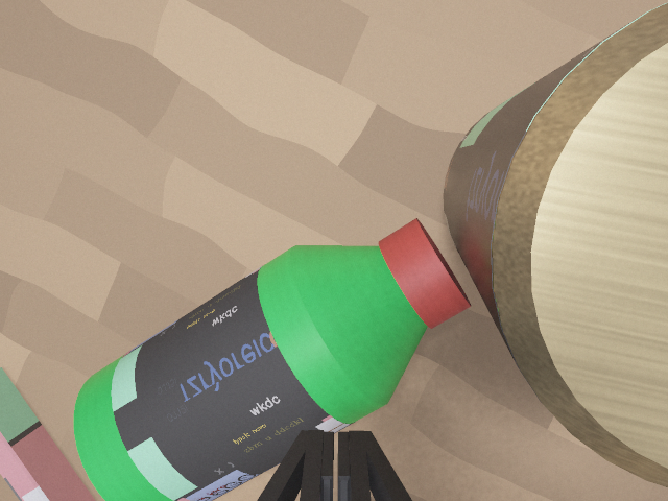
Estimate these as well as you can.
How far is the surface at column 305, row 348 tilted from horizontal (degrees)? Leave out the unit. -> 10
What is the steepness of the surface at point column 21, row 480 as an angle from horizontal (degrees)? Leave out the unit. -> 0
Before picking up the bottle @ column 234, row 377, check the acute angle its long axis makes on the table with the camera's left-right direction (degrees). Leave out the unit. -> 33
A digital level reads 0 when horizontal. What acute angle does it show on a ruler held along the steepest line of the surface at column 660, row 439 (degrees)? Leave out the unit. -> 0
